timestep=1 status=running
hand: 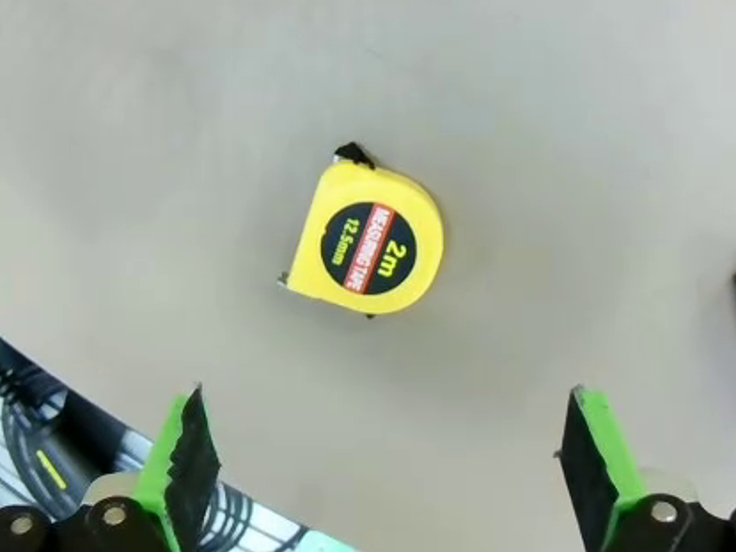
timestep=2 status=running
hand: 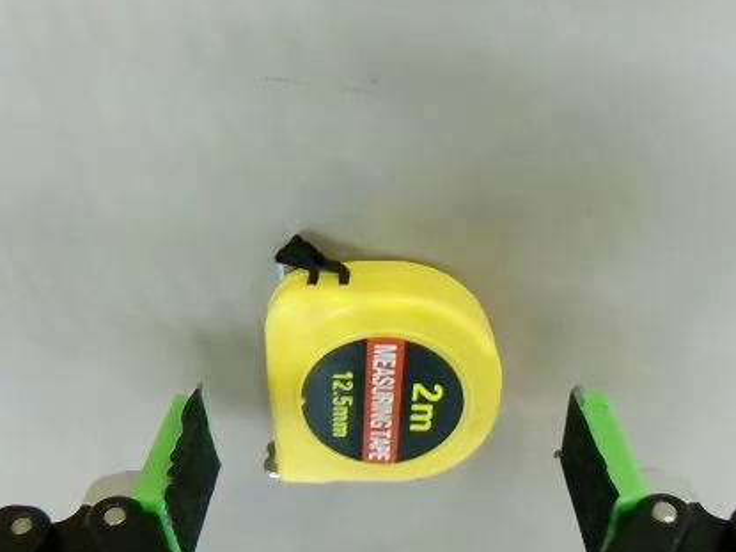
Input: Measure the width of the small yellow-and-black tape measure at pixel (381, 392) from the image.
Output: 0.054 m
